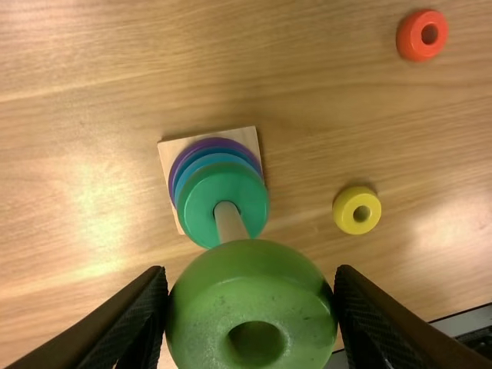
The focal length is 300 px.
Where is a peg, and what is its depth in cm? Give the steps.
Location: (229, 224)
Endpoints: (216, 224), (240, 218)
Size in the image = sqrt((240 - 216)**2 + (224 - 218)**2) = 25 px
True size ~ 1.4 cm
Distance from the camera = focal length * true size / size in the image = 300 * 1.4 / 25 = 16.8 cm
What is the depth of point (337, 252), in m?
0.33
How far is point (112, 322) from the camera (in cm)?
6.2
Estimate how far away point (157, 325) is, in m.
0.09
